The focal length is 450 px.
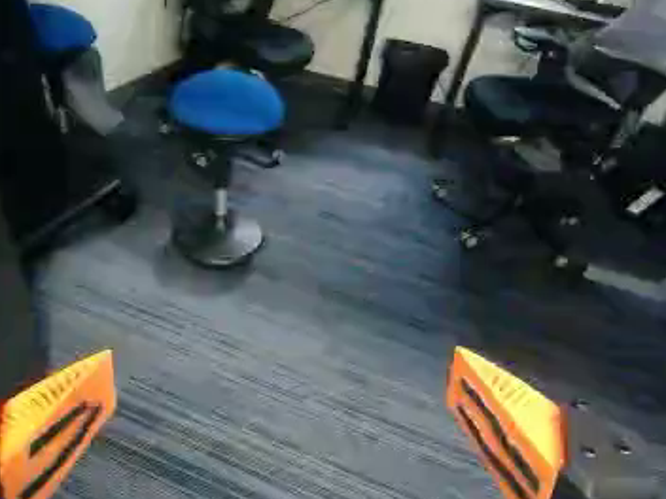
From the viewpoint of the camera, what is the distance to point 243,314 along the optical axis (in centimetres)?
134.4

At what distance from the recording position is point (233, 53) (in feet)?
5.815

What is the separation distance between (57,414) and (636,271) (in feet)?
7.414

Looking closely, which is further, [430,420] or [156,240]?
[156,240]

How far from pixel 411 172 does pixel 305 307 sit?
3.737 ft

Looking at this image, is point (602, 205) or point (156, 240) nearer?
point (156, 240)

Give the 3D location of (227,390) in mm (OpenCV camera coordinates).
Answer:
(-273, 364, 1131)

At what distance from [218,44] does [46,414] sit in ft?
6.211

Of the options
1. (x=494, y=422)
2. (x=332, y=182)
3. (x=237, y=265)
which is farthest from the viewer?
(x=332, y=182)

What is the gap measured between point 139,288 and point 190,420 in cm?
48.6

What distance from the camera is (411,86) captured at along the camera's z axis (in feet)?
8.790

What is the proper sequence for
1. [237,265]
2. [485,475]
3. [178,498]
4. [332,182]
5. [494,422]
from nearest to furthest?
[494,422]
[178,498]
[485,475]
[237,265]
[332,182]

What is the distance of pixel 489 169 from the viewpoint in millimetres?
2463

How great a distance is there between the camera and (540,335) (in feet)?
5.085

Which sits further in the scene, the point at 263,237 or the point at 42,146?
the point at 263,237

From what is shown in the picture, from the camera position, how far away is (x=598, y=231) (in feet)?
7.207

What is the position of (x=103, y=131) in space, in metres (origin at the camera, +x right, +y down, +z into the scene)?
(-1.066, -0.551, 1.981)

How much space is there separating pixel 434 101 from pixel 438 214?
1.177m

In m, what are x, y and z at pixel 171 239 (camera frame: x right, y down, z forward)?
(-0.574, -0.038, 1.536)

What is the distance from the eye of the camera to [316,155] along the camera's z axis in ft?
7.446

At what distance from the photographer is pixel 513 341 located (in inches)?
59.22

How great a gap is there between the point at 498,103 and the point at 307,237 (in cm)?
83.4

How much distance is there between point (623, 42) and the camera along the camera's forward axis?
5.497ft
